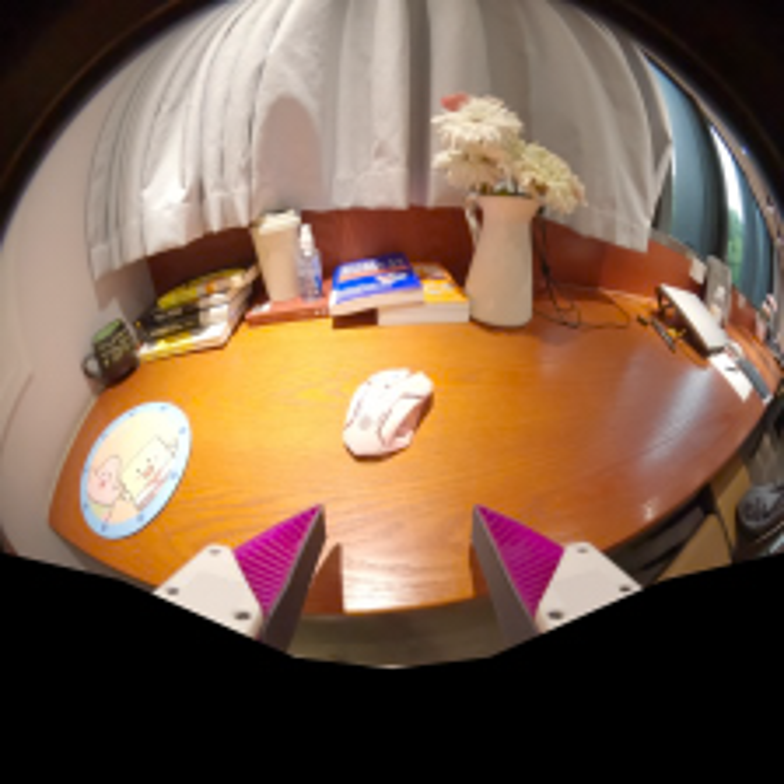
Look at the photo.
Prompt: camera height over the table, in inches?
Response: 9.1 in.

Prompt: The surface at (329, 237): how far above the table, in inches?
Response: 4.4 in.

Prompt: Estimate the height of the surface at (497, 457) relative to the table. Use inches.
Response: 0.0 in.

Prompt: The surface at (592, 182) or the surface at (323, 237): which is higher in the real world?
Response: The surface at (592, 182).

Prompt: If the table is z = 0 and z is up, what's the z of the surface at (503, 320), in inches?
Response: 0.7 in.

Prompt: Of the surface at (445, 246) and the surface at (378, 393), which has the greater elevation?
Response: The surface at (445, 246).

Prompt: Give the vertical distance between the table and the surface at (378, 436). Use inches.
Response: 1.0 in.

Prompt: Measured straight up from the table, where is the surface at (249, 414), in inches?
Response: 0.0 in.

